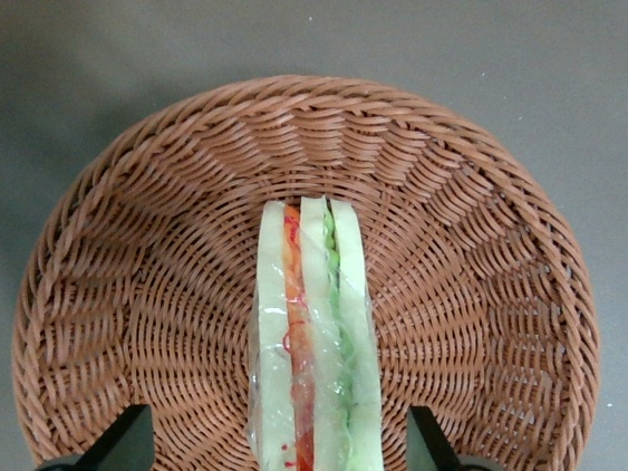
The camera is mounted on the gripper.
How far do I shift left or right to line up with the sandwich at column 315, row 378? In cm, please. Right by 1.2 centimetres.
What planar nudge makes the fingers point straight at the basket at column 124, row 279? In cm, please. Left by 9.7 centimetres, up by 3.4 centimetres.
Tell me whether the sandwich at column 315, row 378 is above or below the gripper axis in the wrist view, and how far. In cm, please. Up by 0.7 centimetres.
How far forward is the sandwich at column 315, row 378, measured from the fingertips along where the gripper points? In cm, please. 1.5 centimetres.
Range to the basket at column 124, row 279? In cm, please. 24.9 centimetres.
